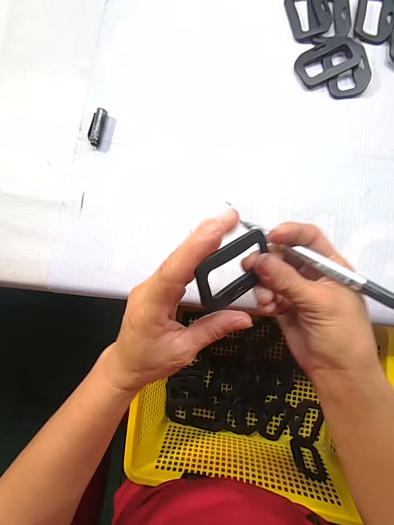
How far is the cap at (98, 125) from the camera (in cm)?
28.6
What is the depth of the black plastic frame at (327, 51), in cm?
27.7
